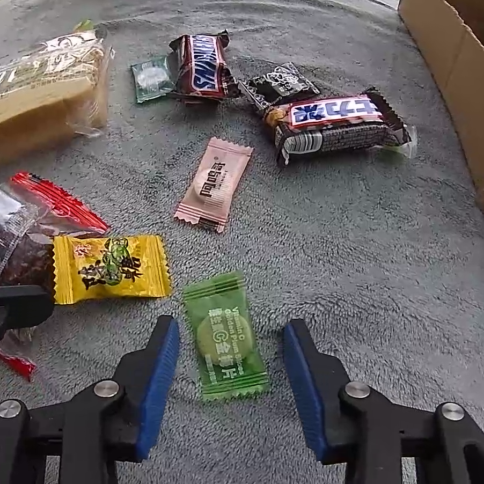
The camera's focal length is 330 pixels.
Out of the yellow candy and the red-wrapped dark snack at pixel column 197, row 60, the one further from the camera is the red-wrapped dark snack.
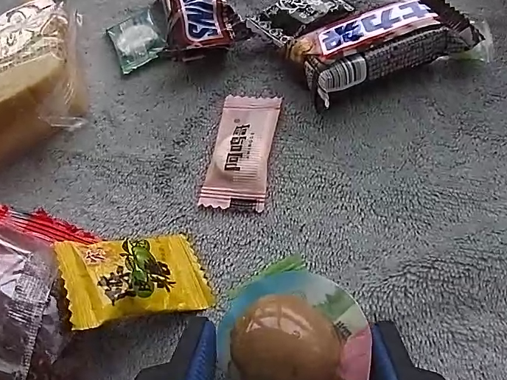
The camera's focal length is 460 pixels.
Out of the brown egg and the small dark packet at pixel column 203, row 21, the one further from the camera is the small dark packet.
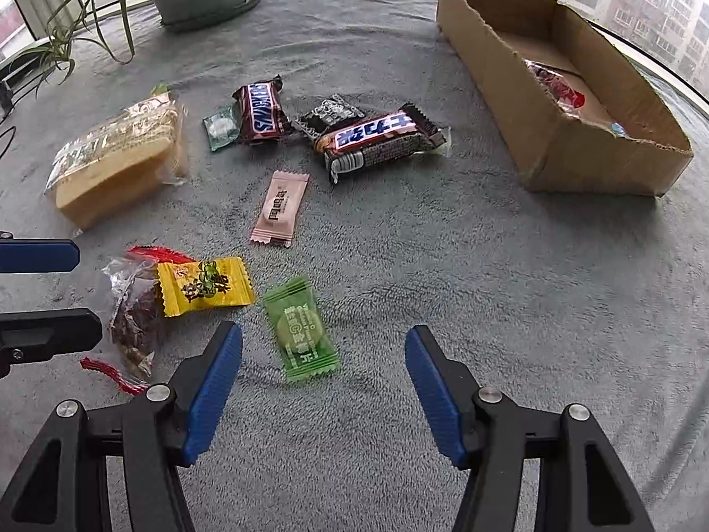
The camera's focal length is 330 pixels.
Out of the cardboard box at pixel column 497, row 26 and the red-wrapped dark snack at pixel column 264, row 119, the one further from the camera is the cardboard box.
